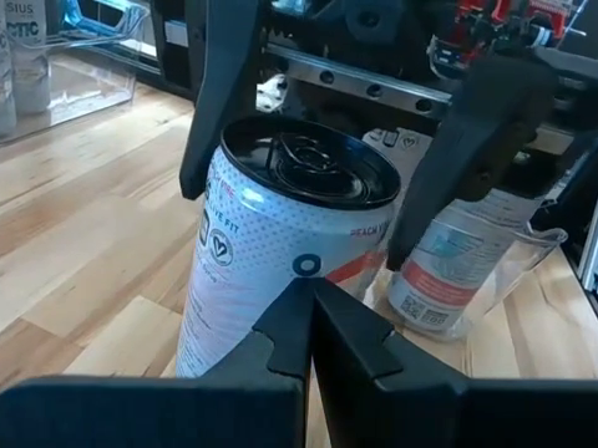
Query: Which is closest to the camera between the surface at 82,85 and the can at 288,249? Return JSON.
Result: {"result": "can at 288,249"}
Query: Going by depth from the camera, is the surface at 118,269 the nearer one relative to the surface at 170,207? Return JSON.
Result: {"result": true}
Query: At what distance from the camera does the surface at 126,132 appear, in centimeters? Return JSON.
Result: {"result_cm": 43.5}
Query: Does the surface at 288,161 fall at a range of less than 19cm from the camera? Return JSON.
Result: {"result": true}
